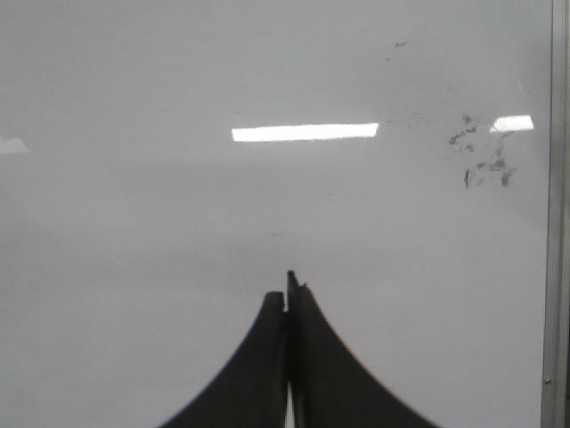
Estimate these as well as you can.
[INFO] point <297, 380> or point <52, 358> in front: Point <297, 380>.
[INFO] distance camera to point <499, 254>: 14 inches.
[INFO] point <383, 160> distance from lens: 14 inches.
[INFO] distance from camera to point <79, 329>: 14 inches.
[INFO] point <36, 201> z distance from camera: 14 inches.
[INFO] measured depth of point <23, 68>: 13 inches.
